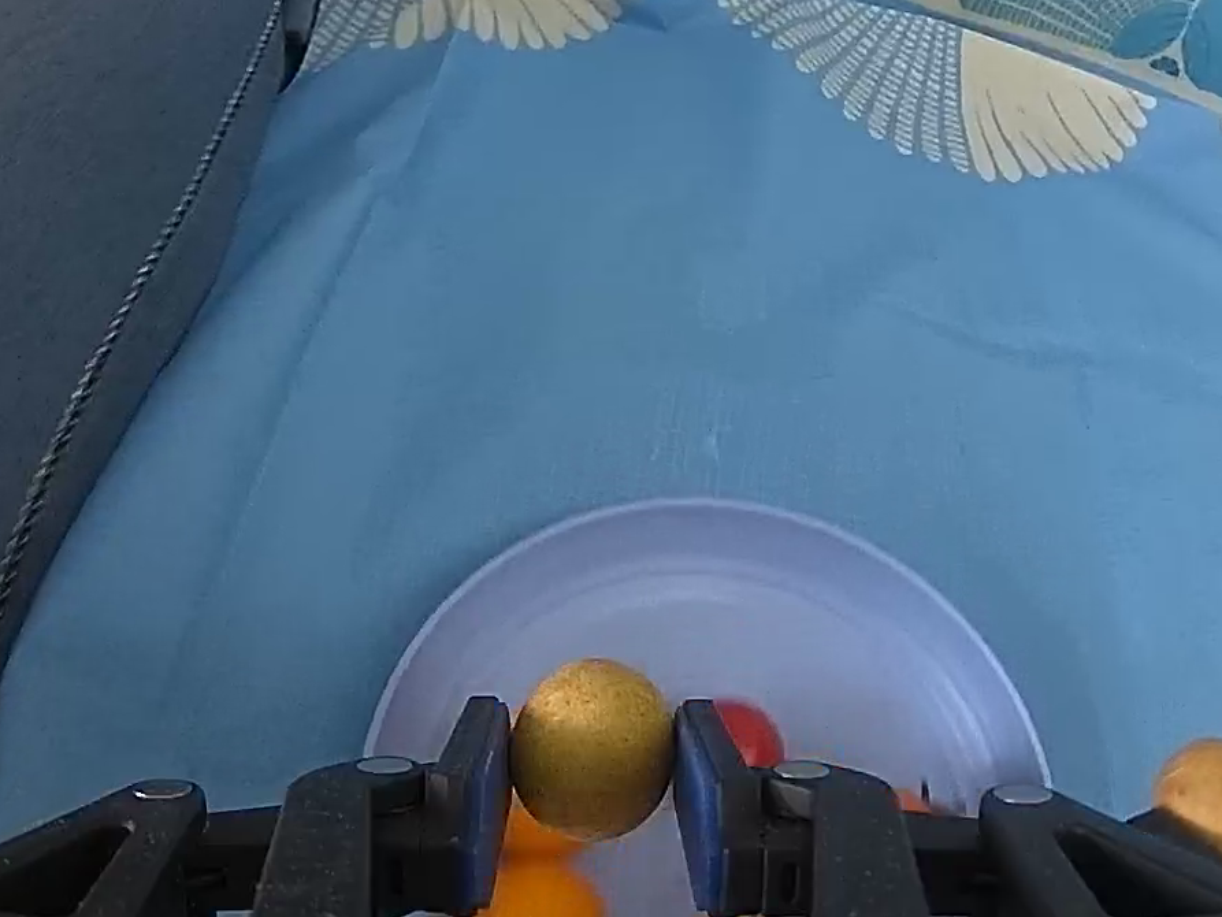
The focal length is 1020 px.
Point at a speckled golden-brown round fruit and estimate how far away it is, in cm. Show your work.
Location: (591, 738)
Edge pixels: (591, 659), (591, 839)
Span in the image = 839 - 659 = 180 px
Actual span ≈ 2.5 cm
Depth = focal length × actual span / span in the image = 1020 × 2.5 / 180 = 14.2 cm
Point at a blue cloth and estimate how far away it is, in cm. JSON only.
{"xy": [1214, 492], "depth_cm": 36.2}
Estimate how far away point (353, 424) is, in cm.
31.9
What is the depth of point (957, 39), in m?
0.465
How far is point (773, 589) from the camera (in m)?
0.301
